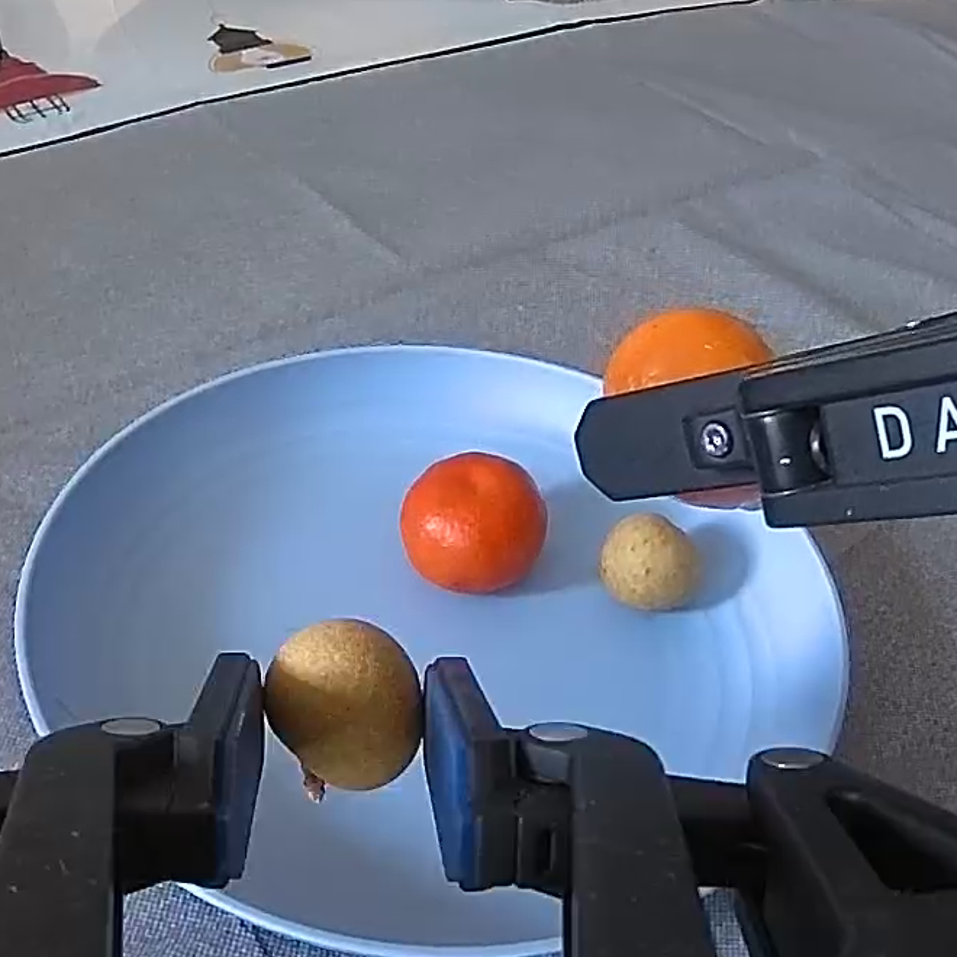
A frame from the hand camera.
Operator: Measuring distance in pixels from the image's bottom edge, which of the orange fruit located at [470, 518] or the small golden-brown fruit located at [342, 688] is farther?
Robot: the orange fruit
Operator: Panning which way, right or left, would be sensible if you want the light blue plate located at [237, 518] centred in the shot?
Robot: left
